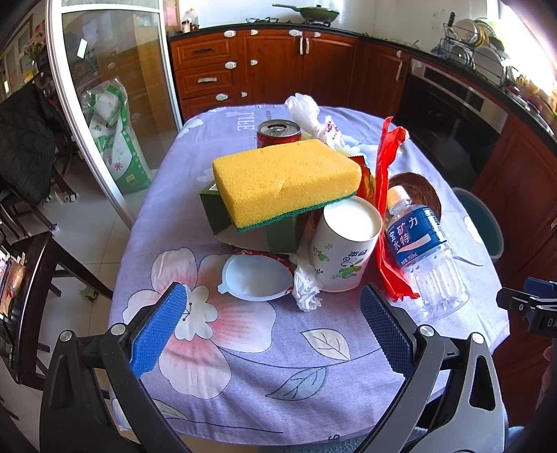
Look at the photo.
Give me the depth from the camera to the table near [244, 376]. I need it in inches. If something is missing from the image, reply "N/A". Approximately 6.2 inches.
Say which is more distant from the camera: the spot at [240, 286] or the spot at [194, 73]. The spot at [194, 73].
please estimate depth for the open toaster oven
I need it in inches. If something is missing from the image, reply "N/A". N/A
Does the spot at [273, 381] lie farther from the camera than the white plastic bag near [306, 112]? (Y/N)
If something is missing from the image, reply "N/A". N.
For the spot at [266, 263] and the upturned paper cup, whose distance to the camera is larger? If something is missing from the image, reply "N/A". The spot at [266, 263].
